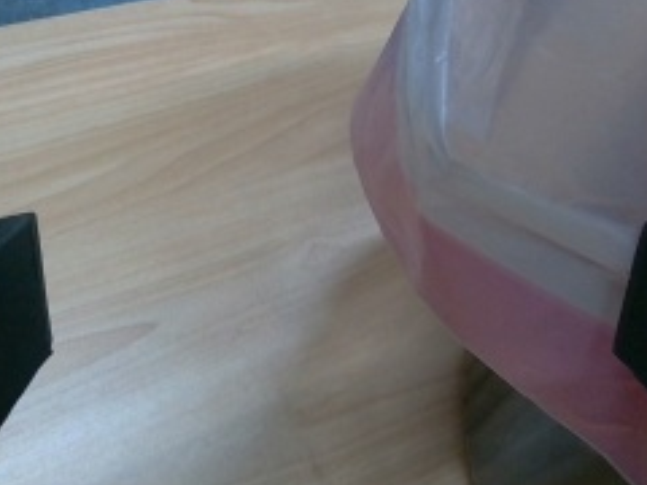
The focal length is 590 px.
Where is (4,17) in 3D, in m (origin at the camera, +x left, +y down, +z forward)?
(0.695, -0.490, 1.199)

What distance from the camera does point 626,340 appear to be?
0.10 metres

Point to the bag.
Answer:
[518, 330]

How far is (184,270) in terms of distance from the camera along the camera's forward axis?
23.4 cm

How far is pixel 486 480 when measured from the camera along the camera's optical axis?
20.7 cm

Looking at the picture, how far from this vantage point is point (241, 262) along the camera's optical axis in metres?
0.24

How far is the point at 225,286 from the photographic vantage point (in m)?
0.23

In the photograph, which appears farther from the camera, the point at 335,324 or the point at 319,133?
the point at 319,133

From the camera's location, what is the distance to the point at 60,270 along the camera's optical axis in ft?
0.74

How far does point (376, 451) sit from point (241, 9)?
253 millimetres

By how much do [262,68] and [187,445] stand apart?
19.6 cm

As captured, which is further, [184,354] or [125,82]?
[125,82]

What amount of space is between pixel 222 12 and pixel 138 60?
6.2 cm

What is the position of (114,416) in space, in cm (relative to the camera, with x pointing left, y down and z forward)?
(7.2, 6.0, 19.9)

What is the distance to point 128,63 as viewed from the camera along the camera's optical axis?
29.5 cm

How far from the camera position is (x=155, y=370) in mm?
210

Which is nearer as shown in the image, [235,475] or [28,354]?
[28,354]

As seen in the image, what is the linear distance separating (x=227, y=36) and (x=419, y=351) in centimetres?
20.1
